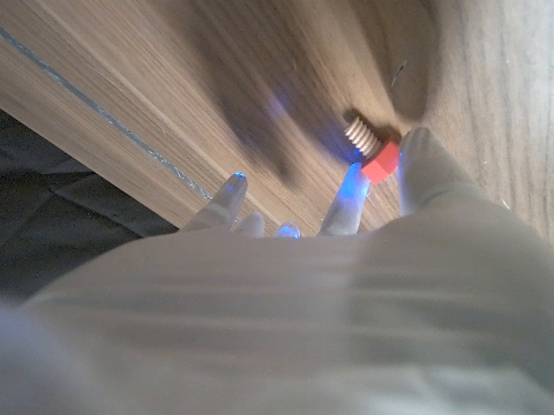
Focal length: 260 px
Measured from the camera, the point at (552, 126) is 10.7 cm away.
Along the camera's viewing axis, the point at (74, 98) is 28.7 cm out.
Between the point at (468, 32) and the point at (313, 16), the one closer to the camera is the point at (468, 32).
